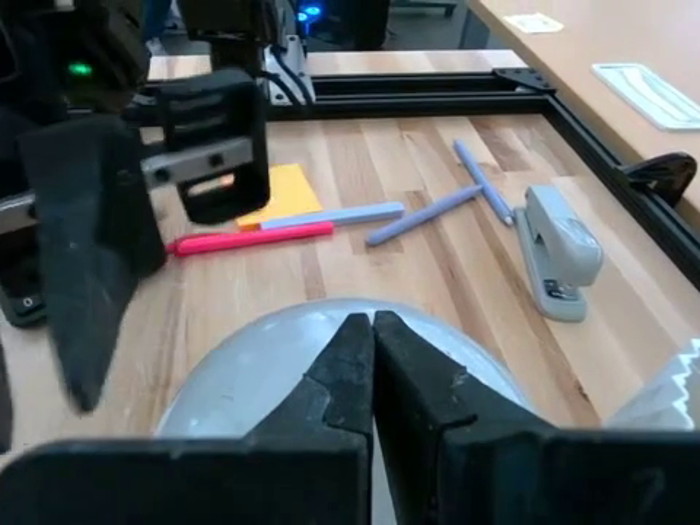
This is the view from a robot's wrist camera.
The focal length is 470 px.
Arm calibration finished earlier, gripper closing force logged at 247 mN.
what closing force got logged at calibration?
The logged closing force was 247 mN.

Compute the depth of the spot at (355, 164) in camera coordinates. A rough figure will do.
Approx. 0.39 m

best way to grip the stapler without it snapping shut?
Close gently across the sides of its body rather than squeezing the top arm down onto the base.

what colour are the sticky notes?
Yellow-orange

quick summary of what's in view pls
Black robot grippers over a wooden tabletop with a pale round dish, several pens or markers, a square paper pad and a stapler.

